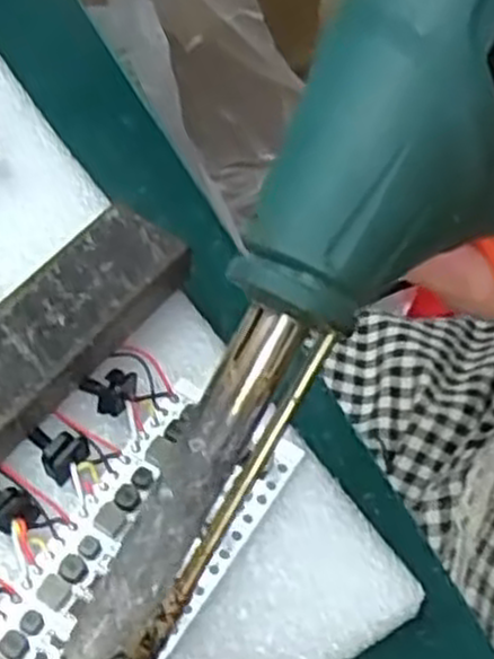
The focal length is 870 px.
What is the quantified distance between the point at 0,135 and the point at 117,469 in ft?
0.440

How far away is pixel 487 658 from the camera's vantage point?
0.765 ft

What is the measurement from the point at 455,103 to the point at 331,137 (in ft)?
0.071

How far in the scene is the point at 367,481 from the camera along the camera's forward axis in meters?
0.259

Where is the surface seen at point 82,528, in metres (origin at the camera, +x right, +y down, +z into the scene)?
(-0.042, 0.051, 0.217)

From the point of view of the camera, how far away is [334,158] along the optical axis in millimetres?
165

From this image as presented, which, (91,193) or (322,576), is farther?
(91,193)

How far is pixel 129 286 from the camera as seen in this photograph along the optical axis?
0.245m

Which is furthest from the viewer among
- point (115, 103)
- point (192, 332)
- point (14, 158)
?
point (115, 103)

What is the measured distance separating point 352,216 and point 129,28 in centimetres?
60.9

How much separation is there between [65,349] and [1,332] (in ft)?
0.060

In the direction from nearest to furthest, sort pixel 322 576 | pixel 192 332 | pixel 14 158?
pixel 322 576
pixel 192 332
pixel 14 158

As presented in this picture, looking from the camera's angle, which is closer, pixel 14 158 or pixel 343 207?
pixel 343 207

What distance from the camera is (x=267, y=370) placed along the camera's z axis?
17.1 cm

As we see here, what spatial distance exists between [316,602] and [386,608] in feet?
0.057

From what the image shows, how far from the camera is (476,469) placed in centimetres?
35.0

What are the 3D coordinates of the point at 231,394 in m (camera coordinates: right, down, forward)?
(-0.003, 0.013, 0.170)

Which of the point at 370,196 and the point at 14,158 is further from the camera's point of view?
the point at 14,158

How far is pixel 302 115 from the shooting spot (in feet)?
0.562

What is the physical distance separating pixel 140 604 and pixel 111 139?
0.201 meters

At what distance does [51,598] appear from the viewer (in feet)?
0.670

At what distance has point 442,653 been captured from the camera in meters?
0.232

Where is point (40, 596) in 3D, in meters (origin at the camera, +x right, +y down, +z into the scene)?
(-0.050, 0.065, 0.204)
